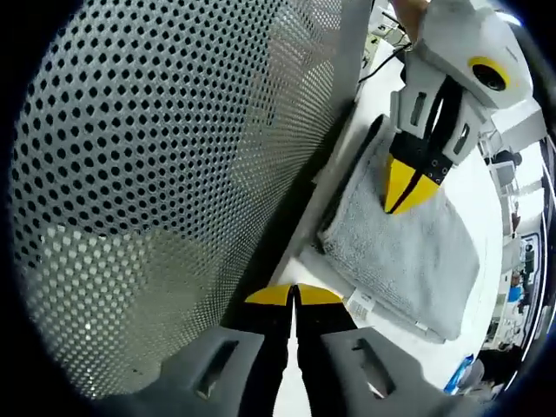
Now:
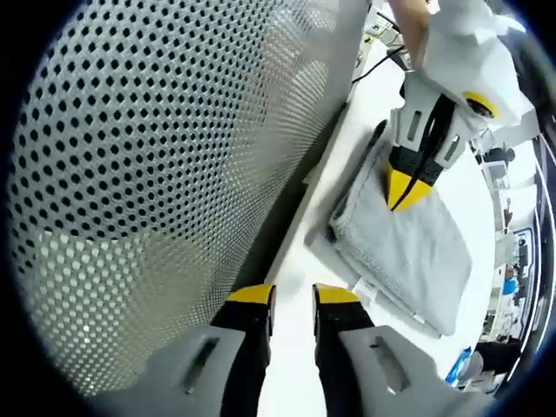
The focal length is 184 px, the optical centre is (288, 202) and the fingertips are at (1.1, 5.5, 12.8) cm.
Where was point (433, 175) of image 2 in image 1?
[440, 171]
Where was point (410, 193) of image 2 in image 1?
[413, 191]
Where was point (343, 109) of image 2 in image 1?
[351, 109]
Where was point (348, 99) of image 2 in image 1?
[356, 98]
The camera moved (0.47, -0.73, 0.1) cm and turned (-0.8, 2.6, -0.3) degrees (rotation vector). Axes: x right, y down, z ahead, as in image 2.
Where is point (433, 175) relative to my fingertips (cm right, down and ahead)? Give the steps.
Same point in image 1: (440, 171)
Lens distortion: too large to triangulate
Depth by eye ≈ 12.3 cm
Right of the camera ≈ 12.7 cm
Down from the camera ≈ -2.4 cm
From the fingertips = (right, down, depth) - fingertips = (12.7, -2.4, 12.3) - (1.1, 5.5, 12.8) = (11.6, -7.9, -0.5) cm
Is that point where the fingertips would close? no
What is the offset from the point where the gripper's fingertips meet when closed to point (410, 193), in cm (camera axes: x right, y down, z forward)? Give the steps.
Same point in image 1: (413, 191)
Lens distortion: too large to triangulate
Depth by eye ≈ 13.9 cm
Right of the camera ≈ 11.0 cm
Down from the camera ≈ -0.8 cm
From the fingertips = (right, down, depth) - fingertips = (11.0, -0.8, 13.9) - (1.1, 5.5, 12.8) = (9.9, -6.3, 1.1) cm
Is that point where the fingertips would close? no
